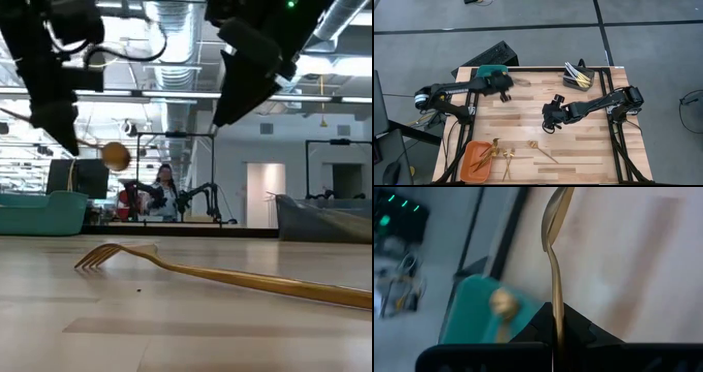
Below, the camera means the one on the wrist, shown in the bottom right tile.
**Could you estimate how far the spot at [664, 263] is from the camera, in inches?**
~7.7 inches

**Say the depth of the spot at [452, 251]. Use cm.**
~188.4 centimetres

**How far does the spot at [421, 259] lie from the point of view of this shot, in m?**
~2.210 metres

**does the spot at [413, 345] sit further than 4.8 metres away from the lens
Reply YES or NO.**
NO

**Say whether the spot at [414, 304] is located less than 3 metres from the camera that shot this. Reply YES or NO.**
YES

